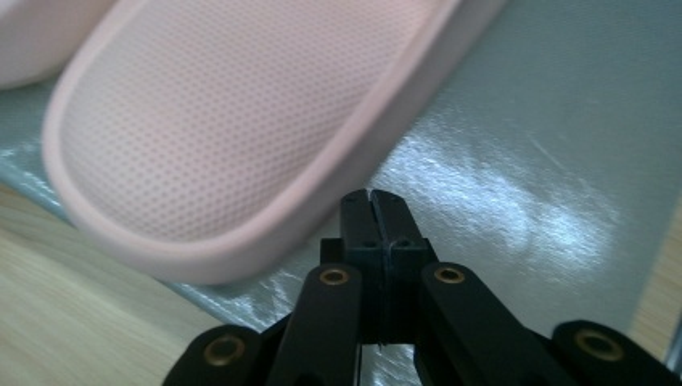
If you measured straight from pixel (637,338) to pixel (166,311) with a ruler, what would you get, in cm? about 38.9cm
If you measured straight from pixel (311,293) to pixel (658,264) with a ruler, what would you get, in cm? about 36.6cm
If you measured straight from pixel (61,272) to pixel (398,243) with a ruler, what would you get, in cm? about 32.5cm
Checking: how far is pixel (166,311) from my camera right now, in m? about 0.283m
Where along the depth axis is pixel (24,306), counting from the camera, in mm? about 281mm
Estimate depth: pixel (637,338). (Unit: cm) about 28.8cm
